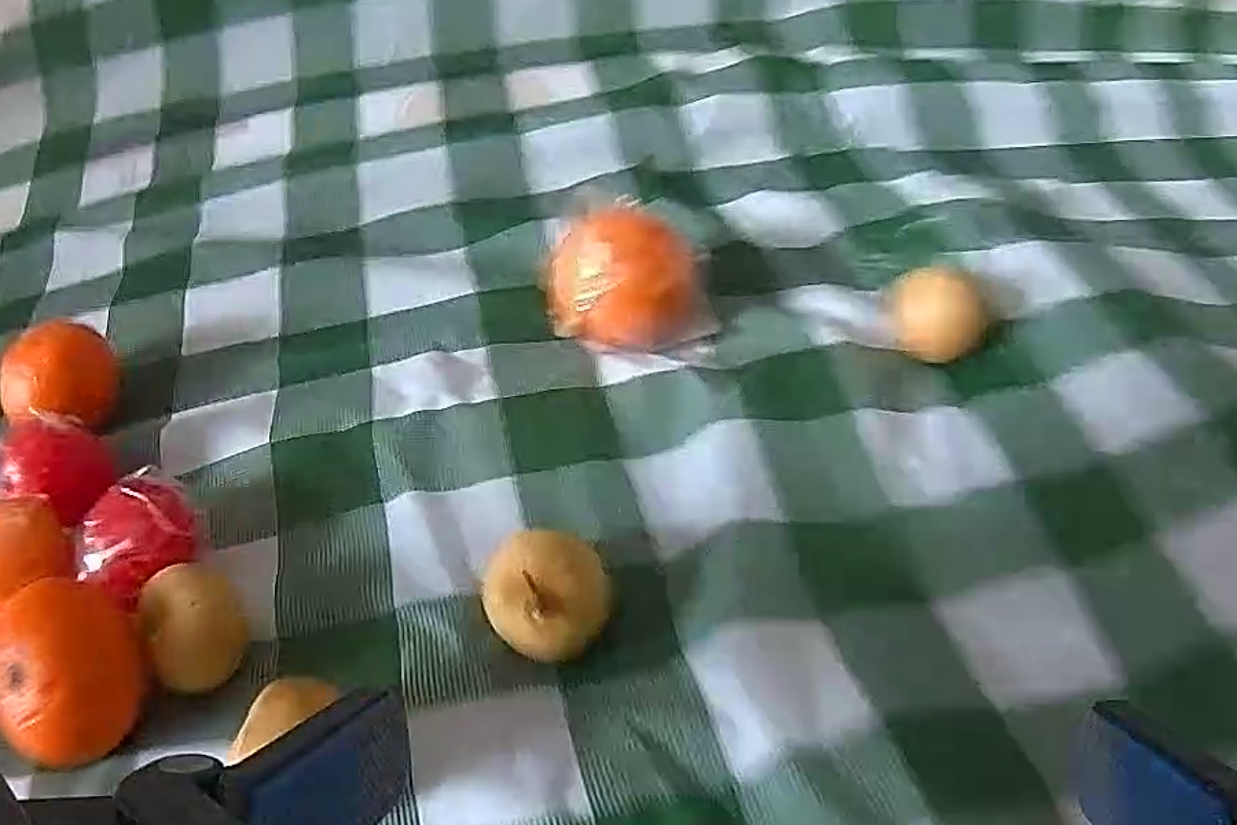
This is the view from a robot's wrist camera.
**Question:** Do you know how wide the wrapped orange fruit located at <620, 279> is?
(a) 0.021 meters
(b) 0.042 meters
**Answer:** (b) 0.042 meters

**Question:** Is it the yellow fruit located at <546, 596> or the wrapped orange fruit located at <620, 279> that's closer to the camera?
(a) the wrapped orange fruit
(b) the yellow fruit
**Answer:** (b) the yellow fruit

**Question:** Please work out how wide the yellow fruit located at <546, 596> is.
(a) 0.027 meters
(b) 0.040 meters
**Answer:** (a) 0.027 meters

**Question:** Checking: how far is the yellow fruit located at <546, 596> from the wrapped orange fruit located at <620, 279>?
(a) 0.155 meters
(b) 0.097 meters
**Answer:** (b) 0.097 meters

